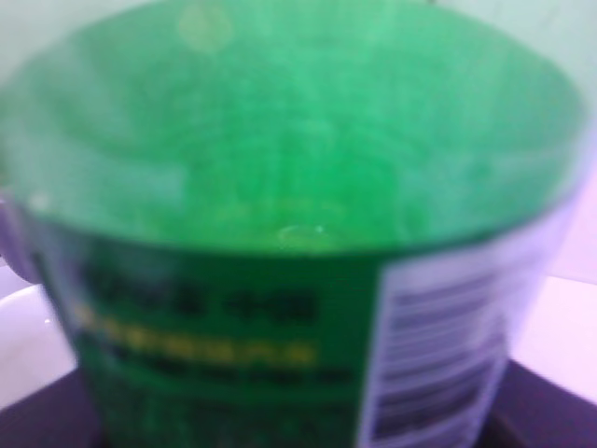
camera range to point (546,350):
27 cm
